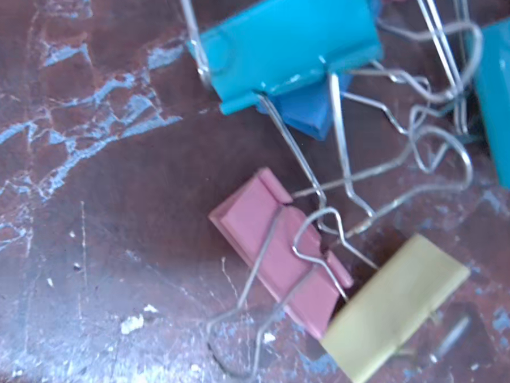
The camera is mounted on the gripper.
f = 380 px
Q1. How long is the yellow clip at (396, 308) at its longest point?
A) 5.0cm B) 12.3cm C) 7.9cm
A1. A

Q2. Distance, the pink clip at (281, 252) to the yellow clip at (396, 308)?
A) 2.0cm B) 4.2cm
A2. B

